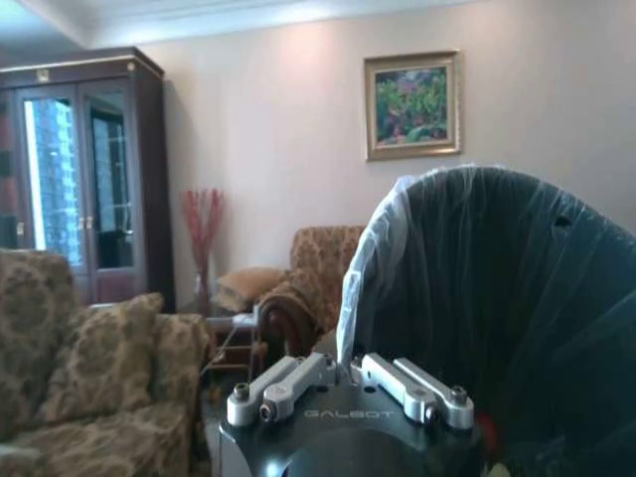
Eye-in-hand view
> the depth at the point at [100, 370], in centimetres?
~128.0cm
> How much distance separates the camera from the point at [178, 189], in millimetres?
~2906mm
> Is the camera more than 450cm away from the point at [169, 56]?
No
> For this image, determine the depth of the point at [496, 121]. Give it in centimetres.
~264.6cm
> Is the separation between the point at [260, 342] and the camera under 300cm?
Yes
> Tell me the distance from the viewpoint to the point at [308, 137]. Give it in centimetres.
~278.2cm
